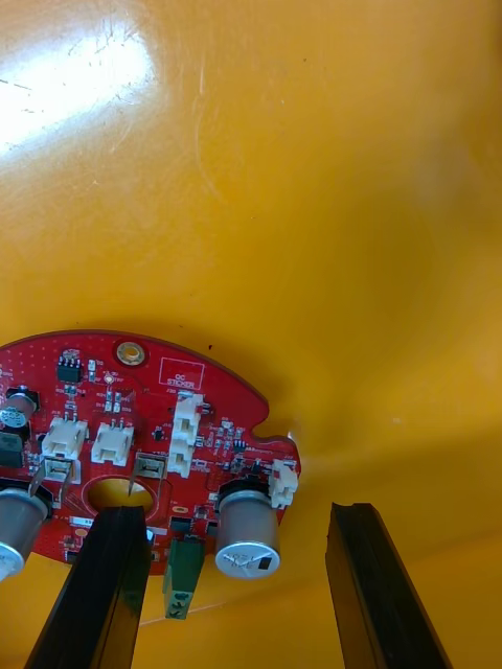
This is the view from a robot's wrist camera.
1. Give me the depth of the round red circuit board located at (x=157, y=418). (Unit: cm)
That's 9.9 centimetres.
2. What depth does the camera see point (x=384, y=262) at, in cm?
9.9 centimetres.
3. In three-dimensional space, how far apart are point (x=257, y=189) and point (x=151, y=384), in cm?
5.0 centimetres
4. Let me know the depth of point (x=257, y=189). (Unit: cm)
About 9.2 centimetres.
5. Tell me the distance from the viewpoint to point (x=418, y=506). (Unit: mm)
It's roughly 126 millimetres from the lens.
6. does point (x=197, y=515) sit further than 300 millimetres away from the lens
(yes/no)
No
